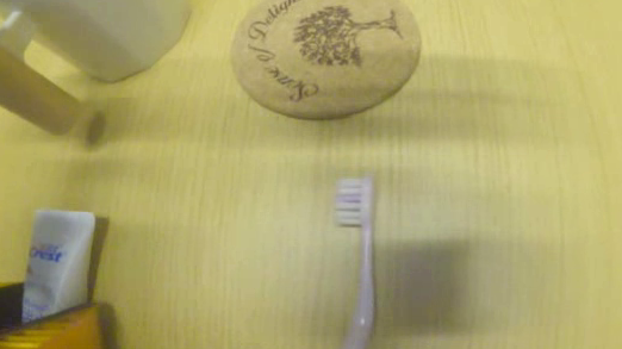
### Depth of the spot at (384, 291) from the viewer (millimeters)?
Somewhere near 137 mm.

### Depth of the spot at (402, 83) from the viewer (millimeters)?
Somewhere near 161 mm.

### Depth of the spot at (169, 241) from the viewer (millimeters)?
Somewhere near 155 mm.

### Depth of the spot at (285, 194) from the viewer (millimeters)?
Somewhere near 154 mm.

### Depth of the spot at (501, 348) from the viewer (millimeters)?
Somewhere near 123 mm.

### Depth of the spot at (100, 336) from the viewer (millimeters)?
Somewhere near 146 mm.

